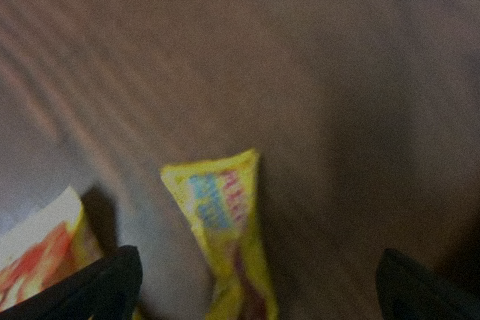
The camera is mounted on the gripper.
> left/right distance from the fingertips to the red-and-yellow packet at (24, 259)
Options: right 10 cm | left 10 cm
left 10 cm
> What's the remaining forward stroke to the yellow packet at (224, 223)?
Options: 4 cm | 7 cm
4 cm
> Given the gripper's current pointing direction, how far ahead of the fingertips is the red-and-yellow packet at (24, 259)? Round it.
2 cm
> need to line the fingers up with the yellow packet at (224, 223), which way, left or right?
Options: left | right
left
